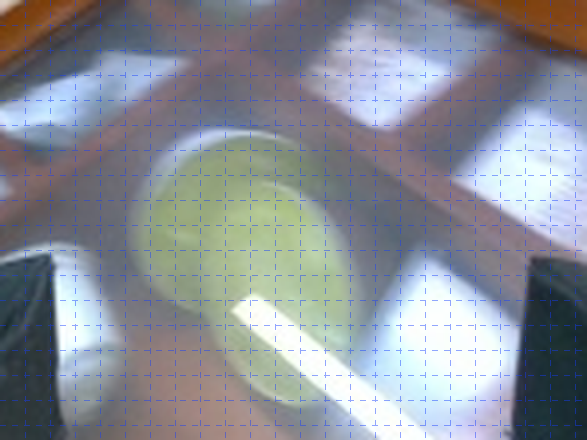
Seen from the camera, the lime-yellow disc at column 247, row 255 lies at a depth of 0.20 metres.
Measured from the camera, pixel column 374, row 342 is 0.18 metres away.
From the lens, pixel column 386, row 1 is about 0.25 metres away.
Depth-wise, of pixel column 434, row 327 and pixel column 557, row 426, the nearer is pixel column 557, row 426.
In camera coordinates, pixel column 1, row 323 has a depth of 0.08 metres.
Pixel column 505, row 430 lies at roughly 0.16 metres from the camera.
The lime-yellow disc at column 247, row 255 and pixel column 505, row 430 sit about 0.07 metres from each other.
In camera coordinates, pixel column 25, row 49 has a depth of 0.26 metres.
